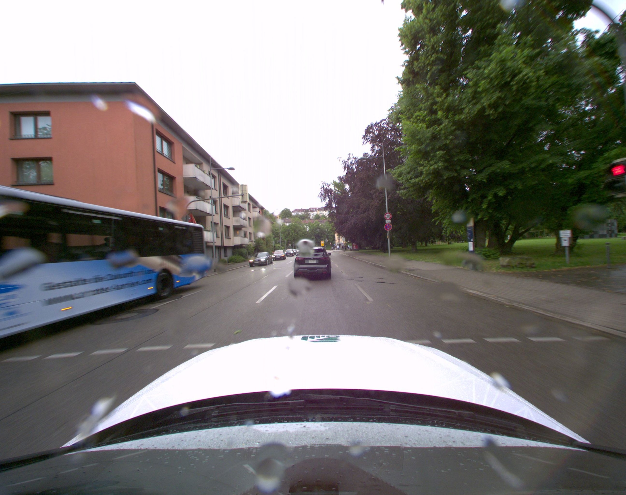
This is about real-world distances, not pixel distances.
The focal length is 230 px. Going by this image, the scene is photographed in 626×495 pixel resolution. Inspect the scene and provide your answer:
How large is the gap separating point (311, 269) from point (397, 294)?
14.2ft

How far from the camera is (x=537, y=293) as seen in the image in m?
6.56

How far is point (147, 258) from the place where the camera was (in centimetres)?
764

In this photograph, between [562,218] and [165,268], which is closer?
[165,268]

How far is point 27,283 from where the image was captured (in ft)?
14.6

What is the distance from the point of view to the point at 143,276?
7.37 meters

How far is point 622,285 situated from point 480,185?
9488 millimetres

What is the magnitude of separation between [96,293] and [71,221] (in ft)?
5.87

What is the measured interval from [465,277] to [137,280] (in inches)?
473

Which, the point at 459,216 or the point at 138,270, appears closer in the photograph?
the point at 138,270

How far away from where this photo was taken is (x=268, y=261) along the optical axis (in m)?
25.7

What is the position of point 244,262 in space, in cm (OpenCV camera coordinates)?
(-969, 218, 3129)

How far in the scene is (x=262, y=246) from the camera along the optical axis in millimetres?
45148

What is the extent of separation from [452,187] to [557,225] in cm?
589

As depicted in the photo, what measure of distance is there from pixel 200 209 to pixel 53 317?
58.1 ft

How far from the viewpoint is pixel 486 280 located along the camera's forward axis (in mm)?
8826

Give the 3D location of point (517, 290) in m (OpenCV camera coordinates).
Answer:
(5.94, 1.30, 6.96)

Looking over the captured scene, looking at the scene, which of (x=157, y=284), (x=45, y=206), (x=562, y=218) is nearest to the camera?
(x=45, y=206)

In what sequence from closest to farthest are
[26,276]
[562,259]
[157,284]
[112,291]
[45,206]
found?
1. [26,276]
2. [45,206]
3. [112,291]
4. [157,284]
5. [562,259]

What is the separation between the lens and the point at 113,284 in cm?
628

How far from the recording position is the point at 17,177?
14369 mm

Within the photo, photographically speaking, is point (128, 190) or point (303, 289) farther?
point (128, 190)

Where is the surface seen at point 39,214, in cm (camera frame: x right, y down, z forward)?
(-564, -64, 475)
